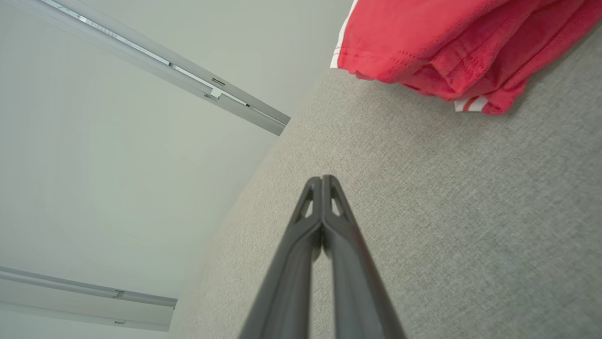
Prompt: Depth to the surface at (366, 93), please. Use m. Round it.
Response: 0.27 m

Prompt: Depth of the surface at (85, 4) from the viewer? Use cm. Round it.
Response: 57 cm

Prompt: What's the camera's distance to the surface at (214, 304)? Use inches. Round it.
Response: 16 in

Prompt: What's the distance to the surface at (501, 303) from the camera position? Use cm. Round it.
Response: 12 cm

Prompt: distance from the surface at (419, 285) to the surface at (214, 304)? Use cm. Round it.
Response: 35 cm

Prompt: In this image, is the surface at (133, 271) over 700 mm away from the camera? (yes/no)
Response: Yes

